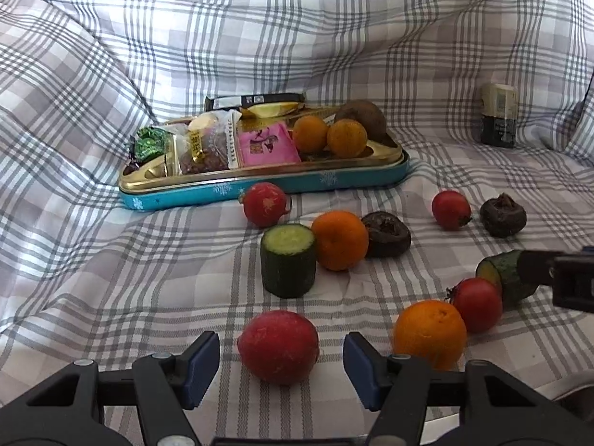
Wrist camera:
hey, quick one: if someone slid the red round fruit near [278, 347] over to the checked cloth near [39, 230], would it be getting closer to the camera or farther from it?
farther

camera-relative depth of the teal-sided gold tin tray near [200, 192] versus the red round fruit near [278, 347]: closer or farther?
farther

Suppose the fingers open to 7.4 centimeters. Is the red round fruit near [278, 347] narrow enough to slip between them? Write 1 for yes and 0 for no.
1

